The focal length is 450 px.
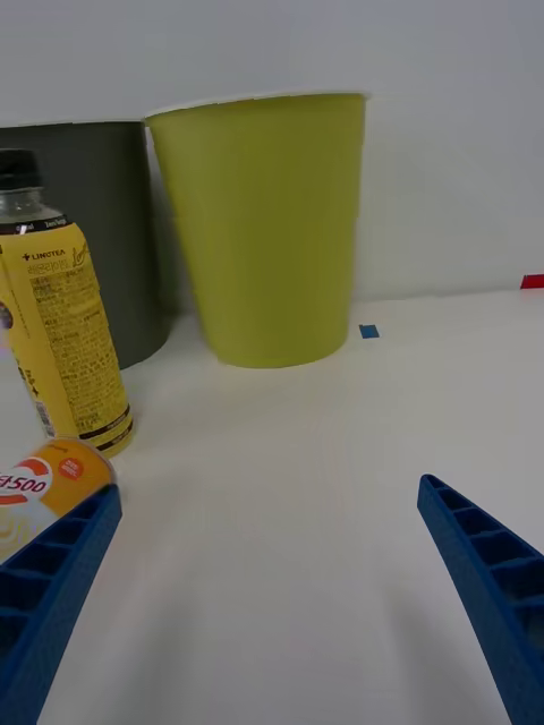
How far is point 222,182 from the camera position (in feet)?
1.158

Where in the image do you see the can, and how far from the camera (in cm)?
(50,497), 22.6 cm

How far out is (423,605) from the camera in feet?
0.672

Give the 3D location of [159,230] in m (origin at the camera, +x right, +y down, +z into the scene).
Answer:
(-0.135, -0.161, 0.537)

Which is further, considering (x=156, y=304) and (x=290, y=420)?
(x=156, y=304)

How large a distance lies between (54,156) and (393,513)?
0.360m

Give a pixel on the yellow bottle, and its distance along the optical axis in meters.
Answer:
(62, 329), 0.276 meters

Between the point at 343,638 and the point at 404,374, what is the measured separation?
253mm

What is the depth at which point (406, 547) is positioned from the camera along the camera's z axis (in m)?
0.234

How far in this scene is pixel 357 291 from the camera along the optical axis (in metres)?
0.590

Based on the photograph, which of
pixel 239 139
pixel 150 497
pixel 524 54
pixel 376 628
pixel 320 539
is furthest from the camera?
pixel 524 54

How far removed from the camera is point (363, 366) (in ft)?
1.392

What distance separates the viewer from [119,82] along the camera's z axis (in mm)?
476

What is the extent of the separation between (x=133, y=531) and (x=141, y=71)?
46.8 centimetres

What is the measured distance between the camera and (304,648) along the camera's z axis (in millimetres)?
192

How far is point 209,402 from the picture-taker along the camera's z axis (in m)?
0.389

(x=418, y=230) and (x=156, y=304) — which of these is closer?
(x=156, y=304)

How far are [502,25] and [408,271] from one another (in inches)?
10.48

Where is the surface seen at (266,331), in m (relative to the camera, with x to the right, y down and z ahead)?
(-0.003, -0.030, 0.418)
